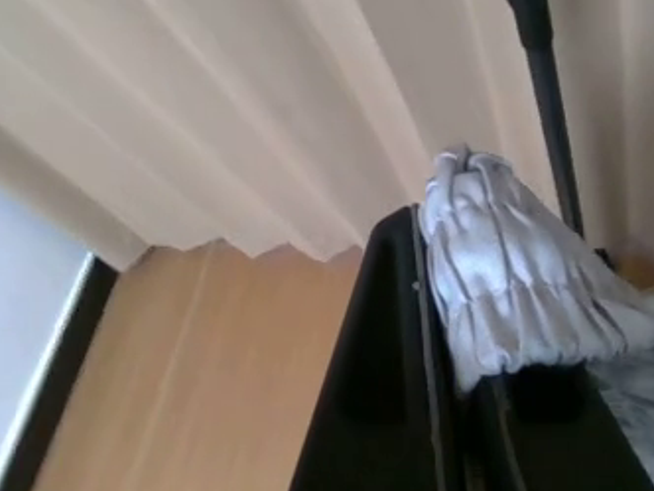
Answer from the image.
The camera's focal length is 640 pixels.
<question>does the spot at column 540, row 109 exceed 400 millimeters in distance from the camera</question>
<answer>yep</answer>
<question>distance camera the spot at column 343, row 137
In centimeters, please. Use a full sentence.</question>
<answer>The spot at column 343, row 137 lies at roughly 114.0 centimeters from the camera.</answer>
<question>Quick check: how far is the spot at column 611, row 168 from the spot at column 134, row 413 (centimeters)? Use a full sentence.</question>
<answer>A string stretched from the spot at column 611, row 168 to the spot at column 134, row 413 would measure 124.3 centimeters.</answer>
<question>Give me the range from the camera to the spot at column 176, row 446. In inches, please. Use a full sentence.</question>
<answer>The spot at column 176, row 446 is at a depth of 60.2 inches.</answer>
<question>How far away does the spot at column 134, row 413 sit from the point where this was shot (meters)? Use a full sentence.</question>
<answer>In camera coordinates, the spot at column 134, row 413 has a depth of 1.632 meters.</answer>
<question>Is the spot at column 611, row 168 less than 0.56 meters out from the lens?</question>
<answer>nope</answer>
